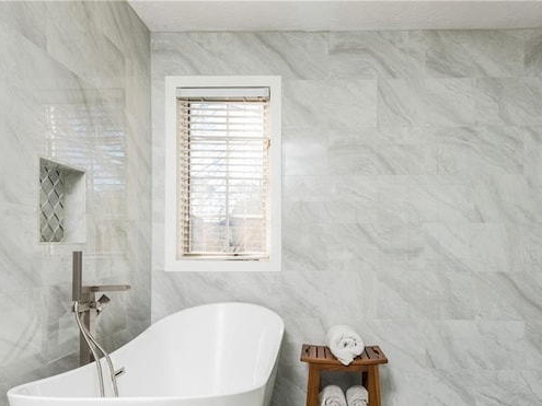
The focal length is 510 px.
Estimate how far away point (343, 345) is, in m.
2.814
